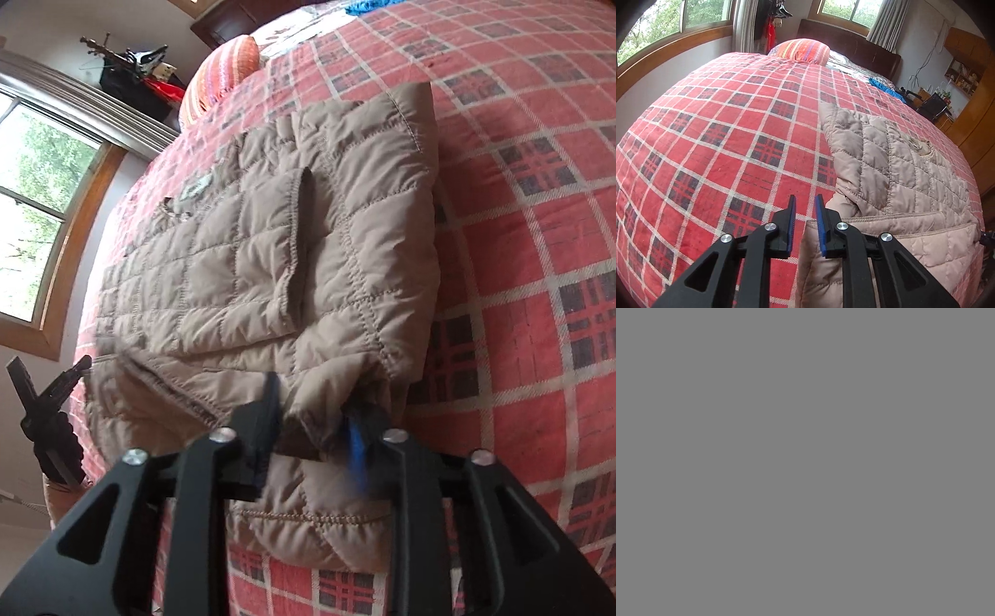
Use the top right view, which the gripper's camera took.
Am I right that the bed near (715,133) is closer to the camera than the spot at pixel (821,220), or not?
no
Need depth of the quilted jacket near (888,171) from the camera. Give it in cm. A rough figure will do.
In camera coordinates, the quilted jacket near (888,171) has a depth of 18 cm.
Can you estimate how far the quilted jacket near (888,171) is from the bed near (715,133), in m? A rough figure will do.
The quilted jacket near (888,171) lies at a distance from the bed near (715,133) of about 0.27 m.
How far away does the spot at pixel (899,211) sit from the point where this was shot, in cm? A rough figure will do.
The distance between the lens and the spot at pixel (899,211) is 15 cm.
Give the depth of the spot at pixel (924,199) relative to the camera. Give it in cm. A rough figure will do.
Seen from the camera, the spot at pixel (924,199) lies at a depth of 17 cm.
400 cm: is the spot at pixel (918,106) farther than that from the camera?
no
